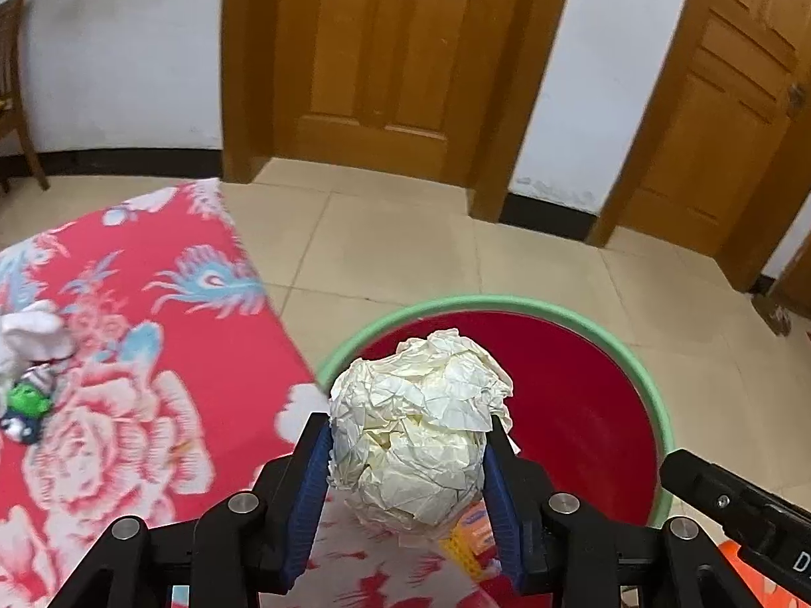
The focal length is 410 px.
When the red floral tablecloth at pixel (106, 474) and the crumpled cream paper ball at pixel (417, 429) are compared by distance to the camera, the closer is the crumpled cream paper ball.
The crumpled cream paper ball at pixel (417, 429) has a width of 4cm.
